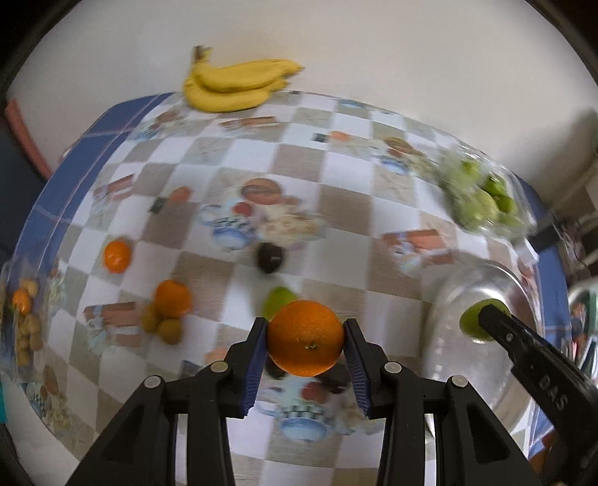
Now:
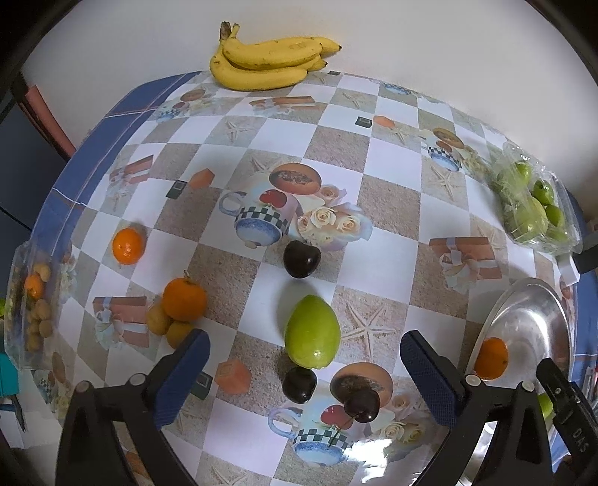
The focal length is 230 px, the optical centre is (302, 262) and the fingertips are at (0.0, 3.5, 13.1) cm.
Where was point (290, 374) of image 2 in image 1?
[268, 355]
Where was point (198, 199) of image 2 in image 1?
[178, 213]
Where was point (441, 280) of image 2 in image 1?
[394, 268]
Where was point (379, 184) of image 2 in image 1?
[335, 191]
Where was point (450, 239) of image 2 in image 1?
[401, 233]
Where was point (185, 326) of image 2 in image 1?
[174, 323]
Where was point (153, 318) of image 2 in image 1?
[144, 319]
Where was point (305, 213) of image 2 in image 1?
[271, 220]
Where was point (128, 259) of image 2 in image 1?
[118, 267]
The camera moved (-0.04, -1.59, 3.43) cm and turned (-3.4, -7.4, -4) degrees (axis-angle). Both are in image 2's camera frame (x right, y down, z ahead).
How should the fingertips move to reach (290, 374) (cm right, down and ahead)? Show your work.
In image 1: (268, 355)
Lens distortion: too large to triangulate
Depth ~ 14.9 cm
Right of the camera ~ -0.9 cm
Down from the camera ~ 7.9 cm
Offset = (right, down, depth) - fingertips = (-0.9, 7.9, 14.9) - (0.0, 3.5, 13.1) = (-0.9, 4.4, 1.8) cm
Between the fingers? no
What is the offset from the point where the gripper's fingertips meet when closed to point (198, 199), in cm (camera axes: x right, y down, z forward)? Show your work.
In image 1: (178, 213)
Lens distortion: too large to triangulate
Depth ~ 21.6 cm
Right of the camera ~ -10.9 cm
Down from the camera ~ -6.6 cm
Offset = (right, down, depth) - fingertips = (-10.9, -6.6, 21.6) - (0.0, 3.5, 13.1) = (-10.9, -10.1, 8.5) cm
Between the fingers? no
